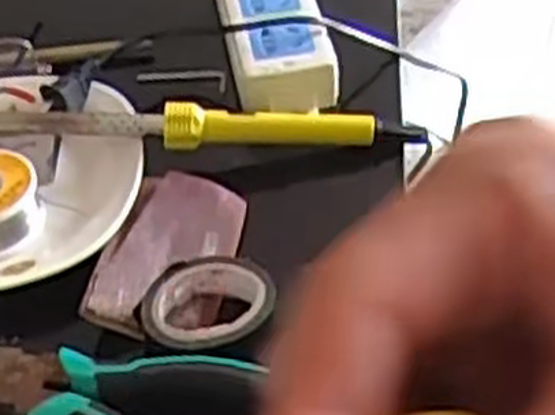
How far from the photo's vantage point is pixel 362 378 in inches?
6.95

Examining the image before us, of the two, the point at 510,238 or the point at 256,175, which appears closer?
the point at 510,238

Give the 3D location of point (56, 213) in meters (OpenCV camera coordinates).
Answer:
(-0.110, 0.003, 0.532)

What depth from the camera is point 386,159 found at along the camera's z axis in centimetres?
57.9

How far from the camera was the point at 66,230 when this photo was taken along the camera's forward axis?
532 millimetres

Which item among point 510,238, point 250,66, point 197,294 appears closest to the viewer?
point 510,238

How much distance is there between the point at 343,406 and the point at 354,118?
395 millimetres

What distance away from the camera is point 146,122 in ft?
1.800

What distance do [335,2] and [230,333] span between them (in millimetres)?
392

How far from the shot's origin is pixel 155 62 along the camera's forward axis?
0.633m

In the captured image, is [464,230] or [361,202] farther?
[361,202]

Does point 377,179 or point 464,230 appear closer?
point 464,230

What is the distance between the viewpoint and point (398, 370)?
17.9cm

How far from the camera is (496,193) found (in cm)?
19.1

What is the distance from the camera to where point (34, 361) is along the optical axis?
18.17 inches

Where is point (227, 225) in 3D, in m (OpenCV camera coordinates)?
(-0.025, 0.009, 0.525)

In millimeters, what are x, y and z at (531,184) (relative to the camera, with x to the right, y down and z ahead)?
(45, -4, 192)

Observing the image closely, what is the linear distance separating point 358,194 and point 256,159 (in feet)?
0.202

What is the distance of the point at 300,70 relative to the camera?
1.912 feet

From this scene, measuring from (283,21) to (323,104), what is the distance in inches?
2.11

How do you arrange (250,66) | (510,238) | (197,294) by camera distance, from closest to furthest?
(510,238)
(197,294)
(250,66)

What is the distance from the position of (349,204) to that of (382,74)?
0.305ft

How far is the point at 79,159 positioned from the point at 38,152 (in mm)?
34
